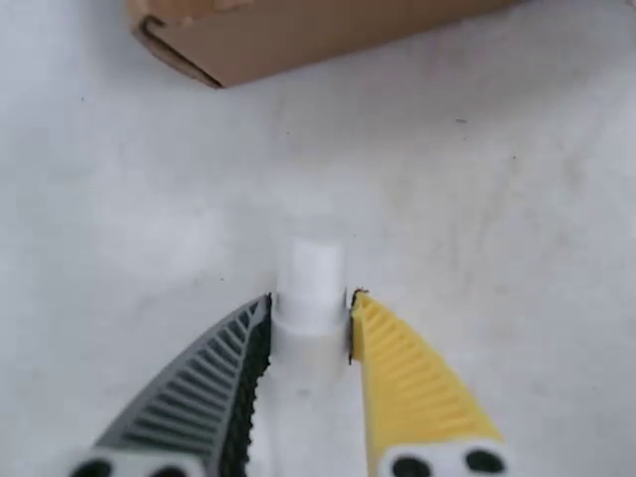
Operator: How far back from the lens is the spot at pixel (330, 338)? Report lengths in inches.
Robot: 4.9 inches
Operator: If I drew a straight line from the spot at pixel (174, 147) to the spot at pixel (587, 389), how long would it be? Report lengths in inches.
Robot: 7.0 inches
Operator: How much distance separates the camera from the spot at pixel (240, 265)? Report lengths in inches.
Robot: 6.8 inches
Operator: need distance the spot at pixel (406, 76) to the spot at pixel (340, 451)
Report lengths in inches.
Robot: 5.6 inches
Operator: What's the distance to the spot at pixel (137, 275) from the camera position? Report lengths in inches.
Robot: 7.0 inches
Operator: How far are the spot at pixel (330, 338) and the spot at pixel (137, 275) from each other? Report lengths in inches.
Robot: 3.7 inches
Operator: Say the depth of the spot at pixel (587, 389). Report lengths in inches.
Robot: 6.2 inches
